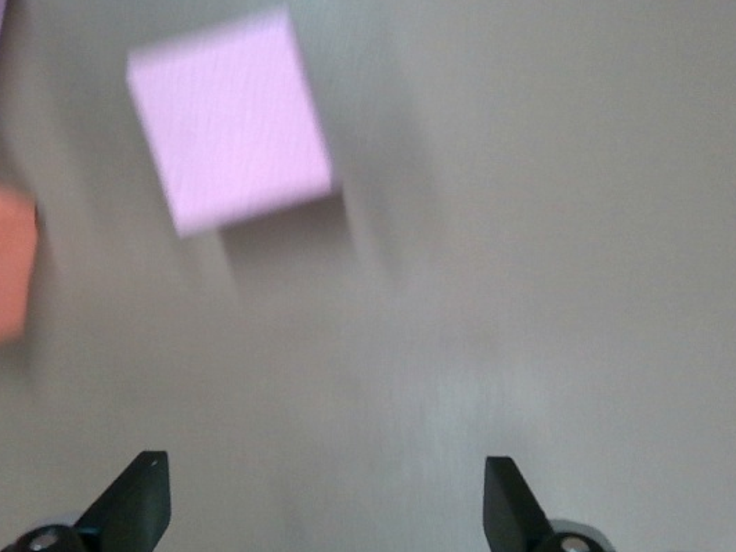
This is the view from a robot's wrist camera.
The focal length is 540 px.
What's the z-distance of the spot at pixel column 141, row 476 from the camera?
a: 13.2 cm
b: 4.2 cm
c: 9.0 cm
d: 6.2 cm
a
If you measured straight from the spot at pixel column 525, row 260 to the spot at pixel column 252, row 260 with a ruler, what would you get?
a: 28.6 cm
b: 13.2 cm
b
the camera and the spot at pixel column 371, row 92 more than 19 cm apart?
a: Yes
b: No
a
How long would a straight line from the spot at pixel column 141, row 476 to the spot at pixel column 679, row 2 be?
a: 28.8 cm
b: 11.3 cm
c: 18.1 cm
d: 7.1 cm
a
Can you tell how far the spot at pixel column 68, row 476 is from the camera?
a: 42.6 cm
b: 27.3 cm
b
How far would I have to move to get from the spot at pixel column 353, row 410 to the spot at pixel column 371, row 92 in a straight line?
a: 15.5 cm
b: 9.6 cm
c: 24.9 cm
a
